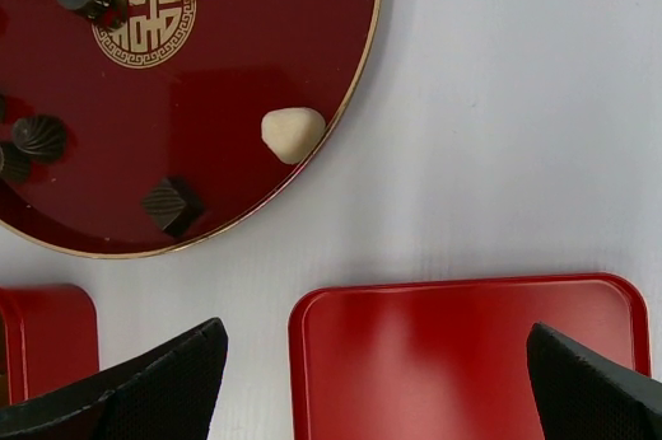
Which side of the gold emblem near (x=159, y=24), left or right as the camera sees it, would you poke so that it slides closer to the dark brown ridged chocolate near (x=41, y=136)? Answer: right
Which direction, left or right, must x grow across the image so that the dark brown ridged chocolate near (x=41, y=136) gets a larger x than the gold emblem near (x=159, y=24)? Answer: left
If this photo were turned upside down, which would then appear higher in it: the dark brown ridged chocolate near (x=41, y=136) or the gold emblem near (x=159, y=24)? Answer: the dark brown ridged chocolate
